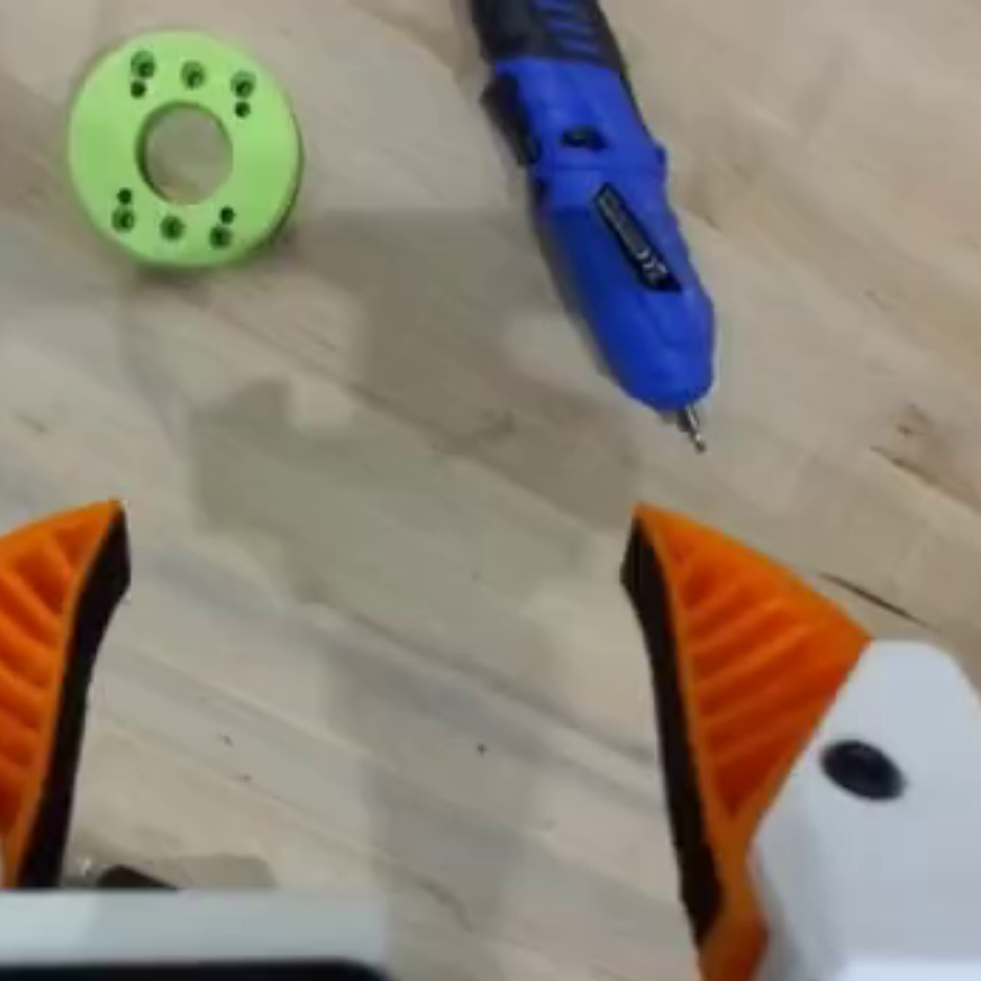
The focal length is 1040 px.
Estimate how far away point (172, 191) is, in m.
0.42
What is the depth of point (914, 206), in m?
0.45
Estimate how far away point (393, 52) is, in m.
0.42
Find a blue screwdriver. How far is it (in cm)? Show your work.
Position in the image: (558, 100)
Endpoints: (544, 242), (665, 193)
Size in the image = sqrt((665 - 544)^2 + (242 - 193)^2) = 131 px
True size ≈ 4.9 cm
Distance from the camera = focal length * true size / size in the image = 1040 * 4.9 / 131 = 38.9 cm
